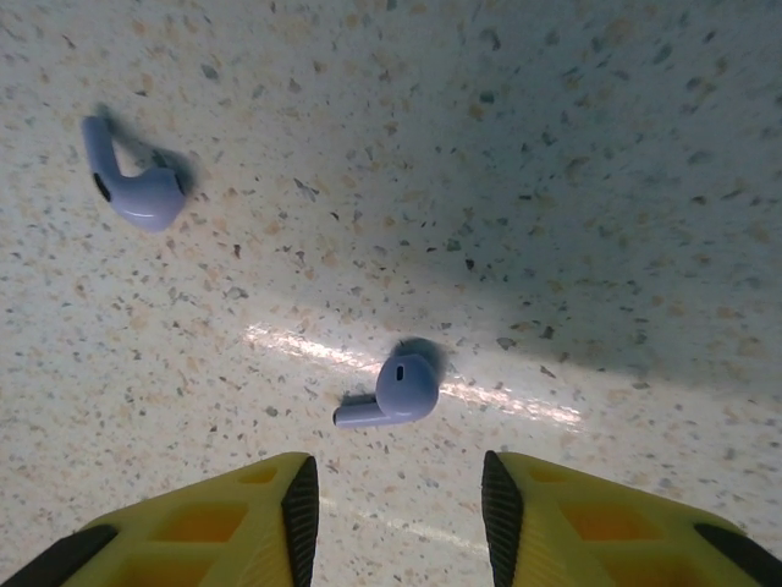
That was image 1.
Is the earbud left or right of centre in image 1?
left
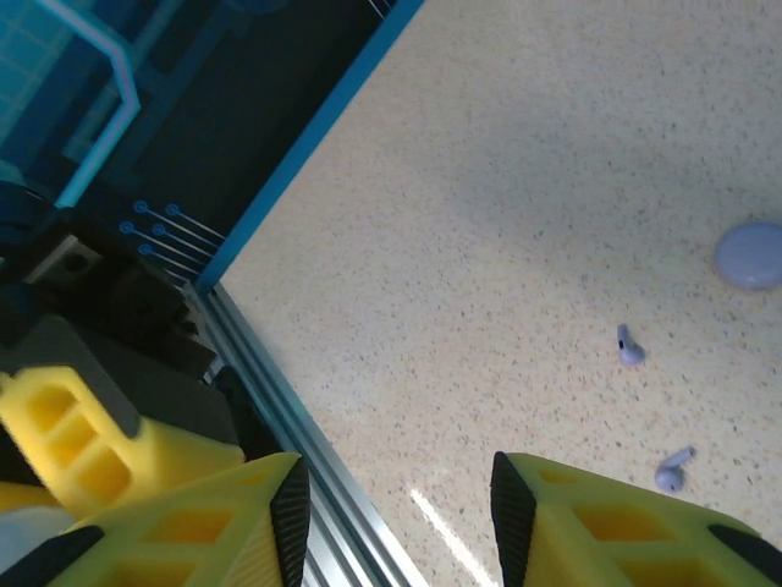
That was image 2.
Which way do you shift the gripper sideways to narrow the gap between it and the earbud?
right
